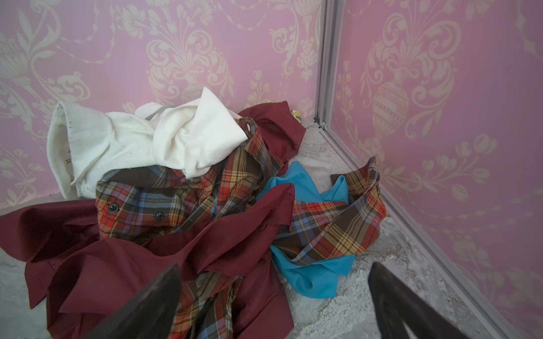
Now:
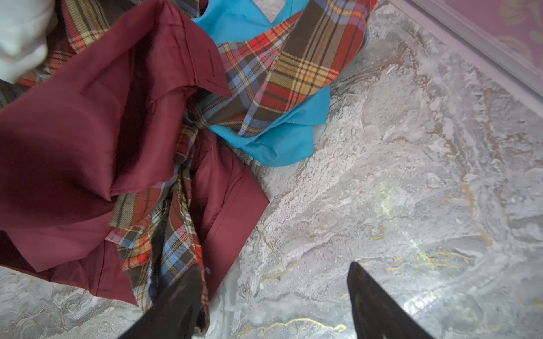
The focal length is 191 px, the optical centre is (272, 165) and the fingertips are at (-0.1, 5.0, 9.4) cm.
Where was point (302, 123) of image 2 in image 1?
[332, 270]
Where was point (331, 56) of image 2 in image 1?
[361, 238]
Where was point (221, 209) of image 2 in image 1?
[258, 316]
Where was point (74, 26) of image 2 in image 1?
[231, 166]
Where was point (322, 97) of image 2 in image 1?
[350, 258]
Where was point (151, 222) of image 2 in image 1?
[197, 303]
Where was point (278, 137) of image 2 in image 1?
[315, 274]
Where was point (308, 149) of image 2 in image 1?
[332, 292]
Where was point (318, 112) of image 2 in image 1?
[345, 267]
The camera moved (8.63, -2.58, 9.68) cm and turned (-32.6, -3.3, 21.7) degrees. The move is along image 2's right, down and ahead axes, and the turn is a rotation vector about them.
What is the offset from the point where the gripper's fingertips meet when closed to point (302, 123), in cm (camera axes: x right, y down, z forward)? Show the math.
Match in image 1: (332, 270)
Lens distortion: small
With the camera's turn undone = (332, 270) rotated by (32.6, 3.3, -21.7) degrees = (351, 127)
Disparity in x = 351 − 302 = 49 px
Pixels from centre = 351 − 272 = 79 px
Depth = (focal length × move right − pixels from centre × move ahead) / disparity = (191 × 8.63 − 79 × 9.68) / 49 = (1648.33 − 764.72) / 49 = 883.61 / 49 = 18.0 cm
Right of the camera ≈ 2.8 cm
Down from the camera ≈ -3.7 cm
Offset = (right, down, depth) − fingertips = (2.8, -3.7, 18.0) − (-0.1, 5.0, 9.4) = (2.9, -8.7, 8.6) cm
Is that point where the fingertips would close? no
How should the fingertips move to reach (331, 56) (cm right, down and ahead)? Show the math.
Match in image 1: (361, 238)
Lens distortion: small
With the camera's turn undone = (361, 238) rotated by (32.6, 3.3, -21.7) degrees = (375, 87)
Disparity in x = 375 − 331 = 44 px
Pixels from centre = 375 − 272 = 103 px
Depth = (focal length × move right − pixels from centre × move ahead) / disparity = (191 × 8.63 − 103 × 9.68) / 44 = (1648.33 − 997.04) / 44 = 651.29 / 44 = 14.8 cm
Right of the camera ≈ 4.6 cm
Down from the camera ≈ -7.9 cm
Offset = (right, down, depth) − fingertips = (4.6, -7.9, 14.8) − (-0.1, 5.0, 9.4) = (4.7, -12.9, 5.4) cm
Is that point where the fingertips would close? no
